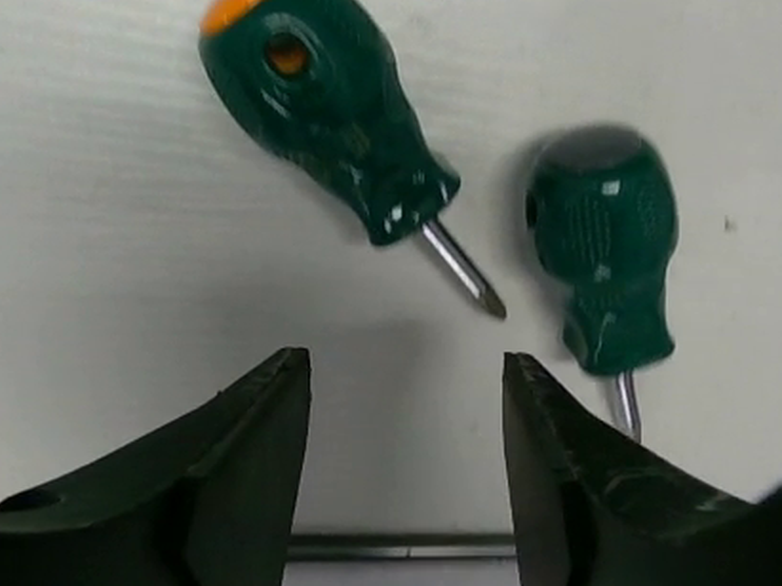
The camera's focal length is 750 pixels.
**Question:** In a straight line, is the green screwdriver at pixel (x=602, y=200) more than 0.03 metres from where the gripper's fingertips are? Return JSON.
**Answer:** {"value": true}

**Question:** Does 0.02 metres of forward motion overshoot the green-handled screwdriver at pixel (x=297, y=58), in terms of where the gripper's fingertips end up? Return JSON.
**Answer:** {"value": false}

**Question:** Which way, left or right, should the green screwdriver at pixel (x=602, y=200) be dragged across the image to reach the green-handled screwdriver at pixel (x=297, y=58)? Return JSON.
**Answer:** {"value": "left"}

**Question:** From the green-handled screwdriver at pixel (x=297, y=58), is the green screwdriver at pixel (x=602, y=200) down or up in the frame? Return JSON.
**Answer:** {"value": "down"}

